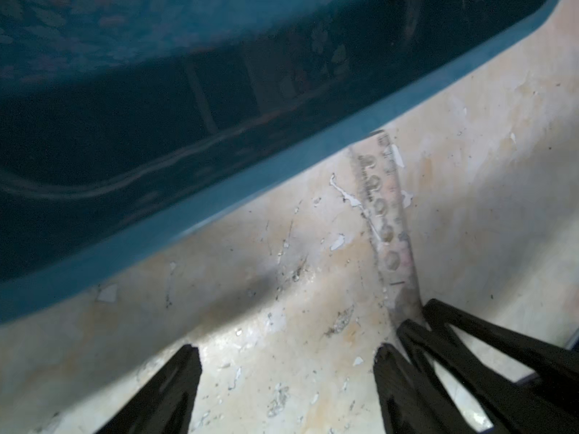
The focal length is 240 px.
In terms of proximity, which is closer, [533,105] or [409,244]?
[409,244]

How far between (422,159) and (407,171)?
16 millimetres

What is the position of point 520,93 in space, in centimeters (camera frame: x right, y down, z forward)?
(20.1, -10.0, 20.9)

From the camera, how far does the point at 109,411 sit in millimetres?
101

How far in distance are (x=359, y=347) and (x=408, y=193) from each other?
0.329ft

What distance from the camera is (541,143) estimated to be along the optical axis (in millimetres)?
233

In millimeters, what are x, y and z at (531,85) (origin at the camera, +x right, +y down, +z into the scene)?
(216, -110, 215)

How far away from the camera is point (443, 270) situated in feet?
0.609

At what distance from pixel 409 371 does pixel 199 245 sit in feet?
0.307

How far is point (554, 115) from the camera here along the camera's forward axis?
0.785ft

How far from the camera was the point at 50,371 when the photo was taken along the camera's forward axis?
0.092m

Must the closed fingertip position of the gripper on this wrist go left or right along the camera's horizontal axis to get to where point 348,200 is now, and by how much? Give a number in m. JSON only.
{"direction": "right", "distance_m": 0.034}

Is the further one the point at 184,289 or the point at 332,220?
the point at 332,220

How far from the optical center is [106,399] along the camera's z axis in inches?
3.94

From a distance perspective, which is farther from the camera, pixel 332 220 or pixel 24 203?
pixel 332 220

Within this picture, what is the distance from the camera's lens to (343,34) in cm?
12.5

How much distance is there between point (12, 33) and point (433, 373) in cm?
25.0

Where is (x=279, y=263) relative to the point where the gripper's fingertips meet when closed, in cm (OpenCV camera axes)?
(-0.6, -2.8, 3.2)

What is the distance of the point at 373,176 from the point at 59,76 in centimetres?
14.6

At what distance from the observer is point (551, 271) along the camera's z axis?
0.883ft

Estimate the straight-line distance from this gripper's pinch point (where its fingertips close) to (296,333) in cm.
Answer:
4.2

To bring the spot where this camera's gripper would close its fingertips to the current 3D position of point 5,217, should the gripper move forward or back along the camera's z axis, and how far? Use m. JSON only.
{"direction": "back", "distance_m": 0.017}

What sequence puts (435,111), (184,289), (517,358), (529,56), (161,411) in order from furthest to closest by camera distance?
(529,56), (435,111), (517,358), (184,289), (161,411)

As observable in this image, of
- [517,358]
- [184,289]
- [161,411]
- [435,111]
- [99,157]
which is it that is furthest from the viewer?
[435,111]

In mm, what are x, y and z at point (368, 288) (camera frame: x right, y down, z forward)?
(50, 43, 154)

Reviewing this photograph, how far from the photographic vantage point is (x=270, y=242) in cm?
12.4

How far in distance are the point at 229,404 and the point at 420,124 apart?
0.192 meters
